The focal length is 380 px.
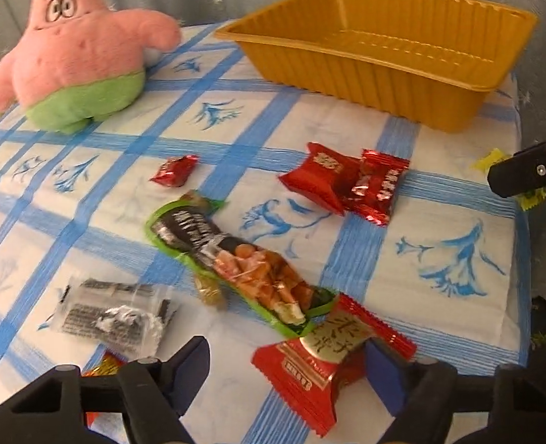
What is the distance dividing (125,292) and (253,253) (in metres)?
0.086

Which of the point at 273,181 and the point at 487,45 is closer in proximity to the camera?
the point at 273,181

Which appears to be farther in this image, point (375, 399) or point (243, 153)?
point (243, 153)

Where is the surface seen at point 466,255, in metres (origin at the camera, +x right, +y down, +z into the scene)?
(0.111, 0.018, 0.195)

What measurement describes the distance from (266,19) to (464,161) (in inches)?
10.25

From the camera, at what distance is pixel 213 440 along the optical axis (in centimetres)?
16.6

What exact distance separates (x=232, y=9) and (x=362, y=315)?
64.1 centimetres

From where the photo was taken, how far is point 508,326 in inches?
6.43

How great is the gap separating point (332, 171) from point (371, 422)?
0.144 meters

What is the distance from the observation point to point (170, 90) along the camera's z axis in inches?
16.64

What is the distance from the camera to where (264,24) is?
369 millimetres

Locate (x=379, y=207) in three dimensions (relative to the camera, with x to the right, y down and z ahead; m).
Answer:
(0.064, -0.010, 0.222)

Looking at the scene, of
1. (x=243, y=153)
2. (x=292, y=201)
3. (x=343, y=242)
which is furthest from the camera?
(x=243, y=153)

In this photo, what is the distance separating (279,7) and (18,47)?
30.8 cm

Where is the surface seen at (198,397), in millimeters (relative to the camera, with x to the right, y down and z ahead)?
(-41, 93, 182)

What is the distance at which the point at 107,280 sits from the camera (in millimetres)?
251

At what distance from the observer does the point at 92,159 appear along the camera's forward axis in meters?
0.361

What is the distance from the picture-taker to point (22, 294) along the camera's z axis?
0.265 metres

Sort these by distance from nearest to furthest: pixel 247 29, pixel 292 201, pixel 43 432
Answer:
pixel 43 432
pixel 292 201
pixel 247 29

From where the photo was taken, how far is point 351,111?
310mm

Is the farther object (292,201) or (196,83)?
(196,83)

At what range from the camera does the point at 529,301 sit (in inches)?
7.13

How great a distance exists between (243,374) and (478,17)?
0.403m
